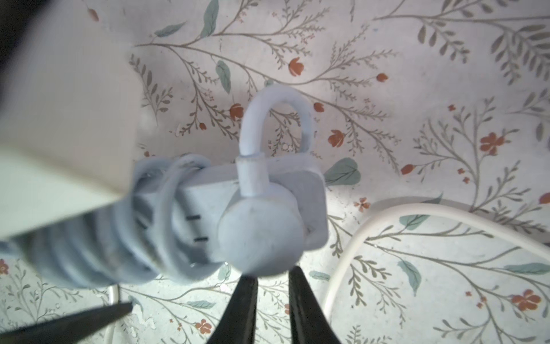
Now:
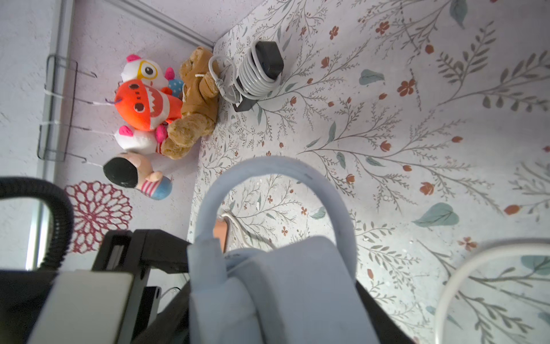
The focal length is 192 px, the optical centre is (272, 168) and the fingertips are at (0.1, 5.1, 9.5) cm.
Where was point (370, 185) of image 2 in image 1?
[266, 125]
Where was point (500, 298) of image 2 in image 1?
[374, 254]
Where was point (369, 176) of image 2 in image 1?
[266, 111]
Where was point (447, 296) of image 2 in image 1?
[343, 267]
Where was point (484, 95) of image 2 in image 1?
[422, 24]
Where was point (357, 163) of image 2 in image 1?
[250, 87]
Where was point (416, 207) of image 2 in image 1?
[320, 162]
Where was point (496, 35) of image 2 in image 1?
out of view
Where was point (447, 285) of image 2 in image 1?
[340, 254]
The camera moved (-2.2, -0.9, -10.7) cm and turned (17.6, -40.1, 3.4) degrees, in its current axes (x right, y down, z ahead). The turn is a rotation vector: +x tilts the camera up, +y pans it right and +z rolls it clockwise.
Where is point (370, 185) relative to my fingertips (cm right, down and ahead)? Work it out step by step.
Match in image 1: (266, 125)
Lens distortion: small
Corrected for the turn = (266, 125) rotated by (-17.6, 40.1, -3.4) degrees = (421, 180)
Parallax in x = 421 - 370 = 51 px
Pixels from centre = 421 - 272 = 149 px
Depth = (focal length * move right - pixels from centre * move ahead) / parallax = (192 * (-2.2) - 149 * (-10.7)) / 51 = (-422.4 - (-1594.3)) / 51 = 1171.9 / 51 = 23.0 cm
Right of the camera ≈ 11.8 cm
Down from the camera ≈ 1.8 cm
From the fingertips = (right, down, depth) - fingertips = (11.8, 1.8, 23.0) - (0.1, 5.1, 9.5) = (11.7, -3.3, 13.5) cm
Between the fingers? no
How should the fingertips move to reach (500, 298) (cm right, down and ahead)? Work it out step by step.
Match in image 1: (374, 254)
Lens distortion: small
Corrected for the turn = (374, 254) rotated by (-17.6, 40.1, -3.4) degrees = (1040, 618)
Parallax in x = 1040 - 500 = 540 px
Pixels from centre = 1040 - 272 = 768 px
Depth = (focal length * move right - pixels from centre * move ahead) / parallax = (192 * (-2.2) - 768 * (-10.7)) / 540 = (-422.4 - (-8217.6)) / 540 = 7795.2 / 540 = 14.4 cm
Right of the camera ≈ 17.1 cm
Down from the camera ≈ 9.1 cm
From the fingertips = (right, down, depth) - fingertips = (17.1, 9.1, 14.4) - (0.1, 5.1, 9.5) = (17.0, 4.0, 4.9) cm
Between the fingers? no
